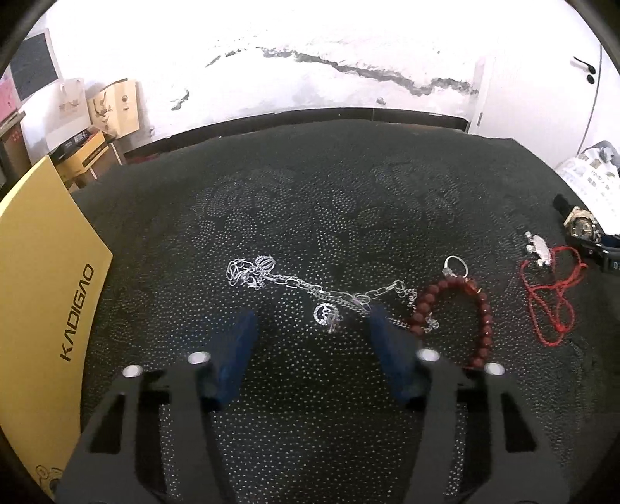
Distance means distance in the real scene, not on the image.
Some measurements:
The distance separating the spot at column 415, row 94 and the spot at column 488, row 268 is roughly 161.0 centimeters.
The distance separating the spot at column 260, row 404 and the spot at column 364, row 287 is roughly 8.6 centimeters.
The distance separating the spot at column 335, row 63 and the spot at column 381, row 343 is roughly 146.5 centimeters.
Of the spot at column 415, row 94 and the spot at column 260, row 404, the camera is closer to the spot at column 260, row 404.
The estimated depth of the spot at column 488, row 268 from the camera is 13.9 centimeters.
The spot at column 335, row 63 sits 103.8 centimeters from the camera.
